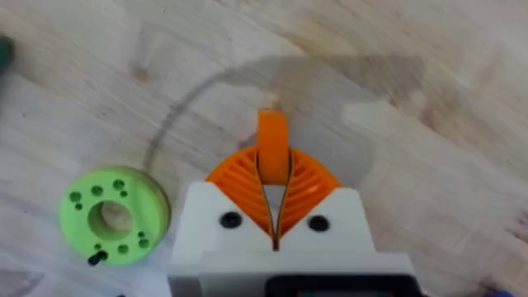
Query: From this photo, how wide is the green disc located at 114,211?
Result: 91 millimetres
Query: The dark screw located at 229,219 to the green disc located at 114,211, how far?
Result: 185 millimetres
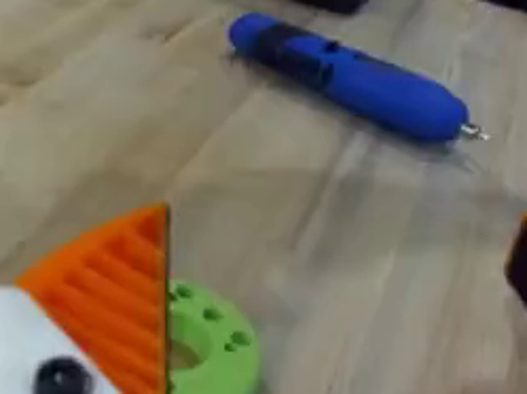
Query: From this photo, how wide is the blue screwdriver located at 392,96?
Result: 44 millimetres
Query: The blue screwdriver located at 392,96 to the bright green disc located at 214,388, how far?
Result: 334 millimetres
